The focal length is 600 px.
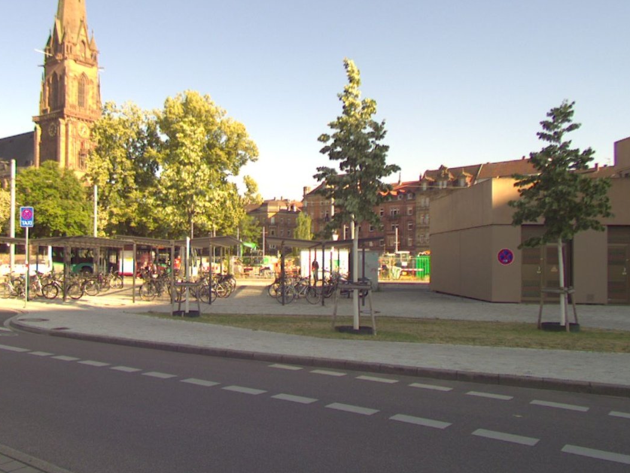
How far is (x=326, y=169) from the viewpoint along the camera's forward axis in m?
13.6

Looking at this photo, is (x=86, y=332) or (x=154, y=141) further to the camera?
(x=154, y=141)

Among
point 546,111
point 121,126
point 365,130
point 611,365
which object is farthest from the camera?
point 121,126

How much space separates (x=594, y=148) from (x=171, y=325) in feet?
37.9

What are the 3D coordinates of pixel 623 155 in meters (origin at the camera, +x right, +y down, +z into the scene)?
(14.91, -3.90, 32.54)

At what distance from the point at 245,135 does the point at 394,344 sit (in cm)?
5586

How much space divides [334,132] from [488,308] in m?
10.8

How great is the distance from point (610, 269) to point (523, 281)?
318cm

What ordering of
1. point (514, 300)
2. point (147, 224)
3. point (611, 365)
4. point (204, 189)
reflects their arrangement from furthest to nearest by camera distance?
point (147, 224) → point (514, 300) → point (204, 189) → point (611, 365)

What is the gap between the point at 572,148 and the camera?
54.8 feet

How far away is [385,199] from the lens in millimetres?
14086

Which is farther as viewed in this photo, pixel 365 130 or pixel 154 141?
pixel 154 141

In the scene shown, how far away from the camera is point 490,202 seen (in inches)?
937

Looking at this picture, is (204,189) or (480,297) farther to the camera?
(480,297)

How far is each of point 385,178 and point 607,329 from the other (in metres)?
7.71

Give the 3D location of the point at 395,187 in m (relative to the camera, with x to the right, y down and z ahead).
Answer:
(1.68, -1.03, 13.47)

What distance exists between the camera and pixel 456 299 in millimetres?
26848

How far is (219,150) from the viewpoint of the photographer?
66428 mm

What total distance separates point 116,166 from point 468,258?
5014 cm

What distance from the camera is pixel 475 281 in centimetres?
2545

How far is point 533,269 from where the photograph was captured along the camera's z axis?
23.8 m

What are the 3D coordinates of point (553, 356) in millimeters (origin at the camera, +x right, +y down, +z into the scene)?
(3730, 1860, 10311)

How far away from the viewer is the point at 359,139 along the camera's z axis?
13487 millimetres
